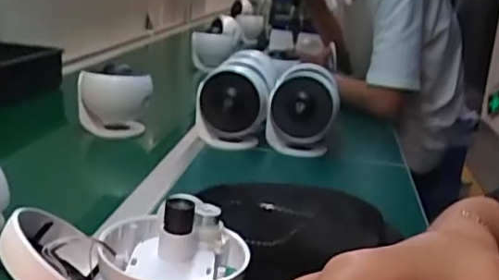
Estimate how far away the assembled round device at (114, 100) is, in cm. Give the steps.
Edge pixels: (77, 91), (153, 91)
Actual size ≈ 14.0 cm
Size in pixels = 153 - 77 = 76 px
Focal length ≈ 590 px
Distance = focal length × actual size / size in pixels = 590 × 14.0 / 76 = 108.7 cm
